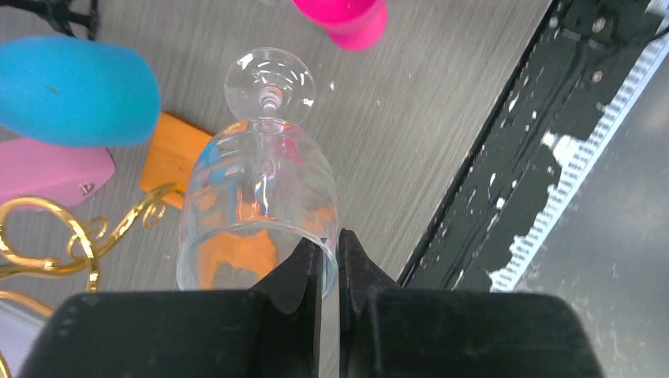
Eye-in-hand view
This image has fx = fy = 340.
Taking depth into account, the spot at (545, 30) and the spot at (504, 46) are 1.8 in apart.
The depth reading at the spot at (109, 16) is 17.9 in.
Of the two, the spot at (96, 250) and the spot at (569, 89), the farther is the spot at (569, 89).
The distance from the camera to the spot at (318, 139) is 17.9 in.
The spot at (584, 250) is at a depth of 17.0 in.
